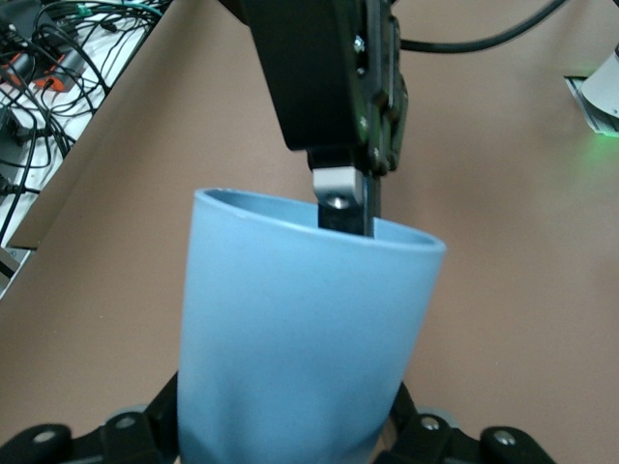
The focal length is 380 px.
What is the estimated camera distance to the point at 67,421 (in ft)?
1.22

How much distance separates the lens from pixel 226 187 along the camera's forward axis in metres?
0.56

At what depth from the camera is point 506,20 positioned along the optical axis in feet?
2.98

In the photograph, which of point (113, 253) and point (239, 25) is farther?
point (239, 25)

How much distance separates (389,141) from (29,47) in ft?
2.71

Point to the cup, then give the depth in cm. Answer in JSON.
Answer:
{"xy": [301, 338], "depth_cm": 8.8}

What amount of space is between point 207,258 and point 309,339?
0.03 metres

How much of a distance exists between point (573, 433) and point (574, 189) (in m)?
0.38

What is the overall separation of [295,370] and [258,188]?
49.3 centimetres

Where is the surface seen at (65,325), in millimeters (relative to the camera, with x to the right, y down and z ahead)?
(-284, 102, 427)

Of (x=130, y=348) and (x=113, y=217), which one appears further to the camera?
(x=113, y=217)

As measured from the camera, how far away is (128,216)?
52.2cm

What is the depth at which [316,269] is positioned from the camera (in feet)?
0.27

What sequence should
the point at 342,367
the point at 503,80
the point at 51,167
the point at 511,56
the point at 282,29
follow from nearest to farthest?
the point at 342,367
the point at 282,29
the point at 51,167
the point at 503,80
the point at 511,56

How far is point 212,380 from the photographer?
98mm

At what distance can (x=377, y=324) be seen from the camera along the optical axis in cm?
9.2

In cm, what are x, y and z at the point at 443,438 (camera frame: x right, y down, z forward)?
(3.6, 5.6, 10.3)

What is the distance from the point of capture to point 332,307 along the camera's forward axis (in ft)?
0.28
